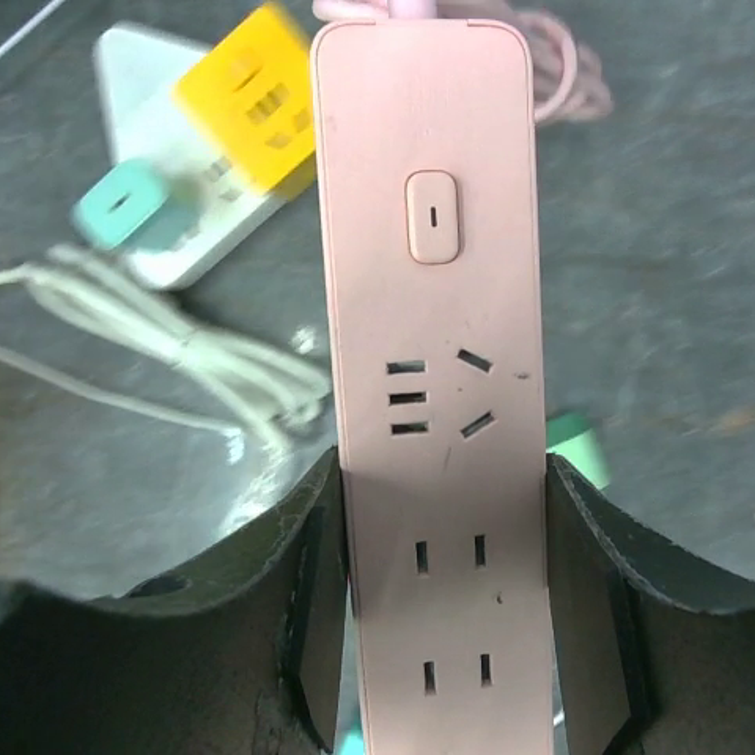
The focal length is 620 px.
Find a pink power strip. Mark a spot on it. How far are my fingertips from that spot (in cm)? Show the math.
Where the fingertips would meet: at (453, 464), depth ≈ 14.9 cm
Pink power strip: at (425, 315), depth ≈ 12.4 cm
Ahead = object depth - fingertip depth = 12.4 - 14.9 = -2.5 cm
Right of the fingertips ≈ -0.5 cm
Down from the fingertips ≈ -3.3 cm
Total distance = √(ahead² + right² + down²) = √((-2.5)² + (-0.5)² + (-3.3)²) = 4.2 cm
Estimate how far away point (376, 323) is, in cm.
12.3
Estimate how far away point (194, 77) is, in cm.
26.3
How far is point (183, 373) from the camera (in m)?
0.369
